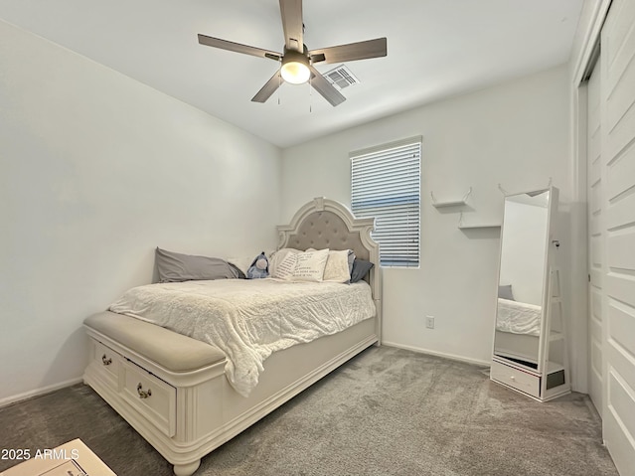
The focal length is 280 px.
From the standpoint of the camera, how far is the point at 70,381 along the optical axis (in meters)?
2.15

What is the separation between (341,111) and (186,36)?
158 cm

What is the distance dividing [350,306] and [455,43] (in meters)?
2.24

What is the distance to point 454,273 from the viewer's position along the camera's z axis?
2.69 metres

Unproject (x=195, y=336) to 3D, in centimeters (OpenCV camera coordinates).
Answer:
(-69, 56, 159)

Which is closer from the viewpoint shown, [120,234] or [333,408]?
[333,408]

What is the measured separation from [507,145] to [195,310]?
2.81 m

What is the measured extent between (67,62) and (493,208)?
367cm

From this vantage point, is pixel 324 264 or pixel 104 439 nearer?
pixel 104 439

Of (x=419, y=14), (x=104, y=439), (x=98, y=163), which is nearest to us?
(x=104, y=439)

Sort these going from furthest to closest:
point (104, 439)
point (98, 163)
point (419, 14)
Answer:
point (98, 163) → point (419, 14) → point (104, 439)

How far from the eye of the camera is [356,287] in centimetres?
277

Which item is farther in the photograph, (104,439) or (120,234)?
(120,234)

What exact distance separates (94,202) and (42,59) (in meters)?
1.06

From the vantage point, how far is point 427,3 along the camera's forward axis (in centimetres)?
173

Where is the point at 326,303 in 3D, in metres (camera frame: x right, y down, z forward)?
(0.07, 0.54, 2.31)

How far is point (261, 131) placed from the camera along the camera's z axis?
359 centimetres

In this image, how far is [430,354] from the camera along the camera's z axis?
110 inches

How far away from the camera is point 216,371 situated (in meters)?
1.40

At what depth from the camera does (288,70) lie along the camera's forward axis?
1.78m

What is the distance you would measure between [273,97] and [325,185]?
1.25m

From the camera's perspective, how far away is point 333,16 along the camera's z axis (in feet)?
5.97

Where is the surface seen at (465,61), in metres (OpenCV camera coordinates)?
(1.18, -1.41, 2.24)
